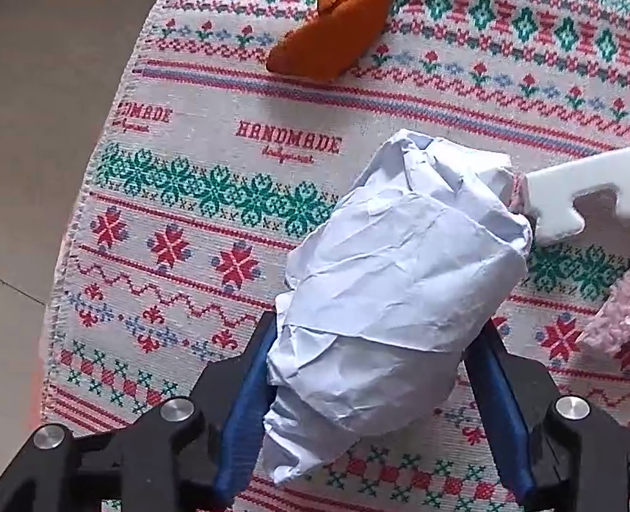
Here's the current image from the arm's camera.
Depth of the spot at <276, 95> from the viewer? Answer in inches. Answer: 6.5 in.
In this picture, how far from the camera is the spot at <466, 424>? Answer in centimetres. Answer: 13.6 cm.
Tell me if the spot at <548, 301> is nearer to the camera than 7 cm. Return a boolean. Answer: False
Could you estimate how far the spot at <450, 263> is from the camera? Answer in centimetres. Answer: 9.5 cm.
